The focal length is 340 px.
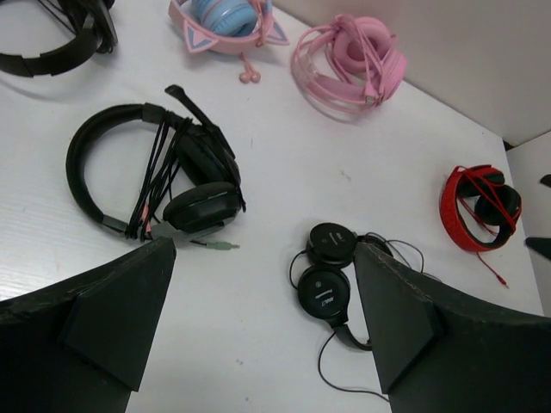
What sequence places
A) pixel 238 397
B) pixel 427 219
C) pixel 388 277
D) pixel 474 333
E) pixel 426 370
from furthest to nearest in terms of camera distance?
pixel 427 219 → pixel 238 397 → pixel 388 277 → pixel 426 370 → pixel 474 333

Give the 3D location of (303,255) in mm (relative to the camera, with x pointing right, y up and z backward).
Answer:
(40, -66, -482)

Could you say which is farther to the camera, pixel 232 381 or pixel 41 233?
pixel 232 381

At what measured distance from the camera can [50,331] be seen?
0.07 m

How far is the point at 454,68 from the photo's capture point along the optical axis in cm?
72.5

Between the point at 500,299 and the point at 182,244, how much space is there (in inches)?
25.36

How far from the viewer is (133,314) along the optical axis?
111 mm

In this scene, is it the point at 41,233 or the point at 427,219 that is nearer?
the point at 41,233

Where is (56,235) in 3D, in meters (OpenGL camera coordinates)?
(-0.225, -0.026, -0.343)

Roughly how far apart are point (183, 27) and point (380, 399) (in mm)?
585

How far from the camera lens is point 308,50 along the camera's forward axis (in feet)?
1.86

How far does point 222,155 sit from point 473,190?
21.64 inches

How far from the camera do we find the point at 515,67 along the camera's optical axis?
707 millimetres

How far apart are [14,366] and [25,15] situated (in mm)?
494

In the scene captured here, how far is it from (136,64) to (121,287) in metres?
0.43

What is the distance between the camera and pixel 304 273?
44.6 cm

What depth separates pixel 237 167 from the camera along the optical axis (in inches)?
15.87

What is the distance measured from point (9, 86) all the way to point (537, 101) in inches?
39.73

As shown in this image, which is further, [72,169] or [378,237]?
[378,237]

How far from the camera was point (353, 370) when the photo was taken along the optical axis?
459mm

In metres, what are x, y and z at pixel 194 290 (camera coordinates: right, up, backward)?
(-0.095, -0.094, -0.393)

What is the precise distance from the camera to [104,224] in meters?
0.34

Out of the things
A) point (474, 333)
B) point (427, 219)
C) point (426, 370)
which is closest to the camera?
point (474, 333)
